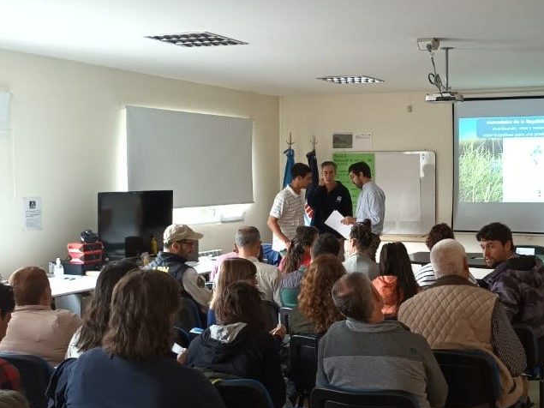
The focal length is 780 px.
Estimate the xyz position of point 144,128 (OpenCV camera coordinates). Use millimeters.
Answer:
(-1365, -811, 8360)

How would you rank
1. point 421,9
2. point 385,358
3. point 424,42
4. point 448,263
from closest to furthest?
point 385,358
point 448,263
point 421,9
point 424,42

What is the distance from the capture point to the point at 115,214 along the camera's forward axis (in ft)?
24.5

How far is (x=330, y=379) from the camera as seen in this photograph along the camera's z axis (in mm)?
3209

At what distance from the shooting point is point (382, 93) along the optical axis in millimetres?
10616

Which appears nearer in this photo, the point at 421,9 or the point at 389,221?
the point at 421,9

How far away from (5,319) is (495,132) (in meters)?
8.40

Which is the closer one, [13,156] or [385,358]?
[385,358]

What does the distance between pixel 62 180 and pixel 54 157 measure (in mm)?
244

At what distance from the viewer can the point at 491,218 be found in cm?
1019

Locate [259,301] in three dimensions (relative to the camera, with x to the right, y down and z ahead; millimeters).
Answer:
(-54, 410, 3300)

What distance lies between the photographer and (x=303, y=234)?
5.57 meters

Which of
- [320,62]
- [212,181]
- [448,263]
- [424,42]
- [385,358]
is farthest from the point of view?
[212,181]

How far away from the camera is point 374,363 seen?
3051 mm

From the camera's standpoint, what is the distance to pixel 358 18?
214 inches

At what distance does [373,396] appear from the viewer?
299 cm

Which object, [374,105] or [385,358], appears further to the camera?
[374,105]

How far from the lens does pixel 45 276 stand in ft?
12.0

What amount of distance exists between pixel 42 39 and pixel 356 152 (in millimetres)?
5518

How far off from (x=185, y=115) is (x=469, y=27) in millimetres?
4105

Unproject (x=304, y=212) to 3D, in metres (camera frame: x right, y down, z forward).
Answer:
(0.38, 0.09, 9.07)

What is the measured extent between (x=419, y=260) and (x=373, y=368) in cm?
534

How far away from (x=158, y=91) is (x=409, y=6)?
4.23 metres
